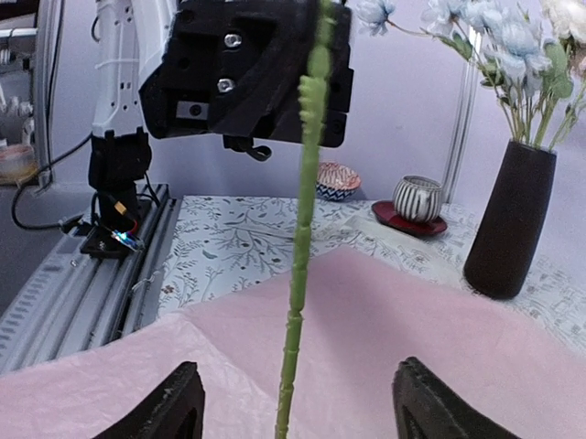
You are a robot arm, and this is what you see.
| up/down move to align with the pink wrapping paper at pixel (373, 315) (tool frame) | 146 mm down |
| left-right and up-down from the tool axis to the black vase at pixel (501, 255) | 273 mm right, 106 mm down |
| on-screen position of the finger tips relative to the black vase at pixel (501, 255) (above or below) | below |
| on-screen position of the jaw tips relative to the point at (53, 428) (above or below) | above |
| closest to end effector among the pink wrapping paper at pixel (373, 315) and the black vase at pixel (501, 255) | pink wrapping paper |
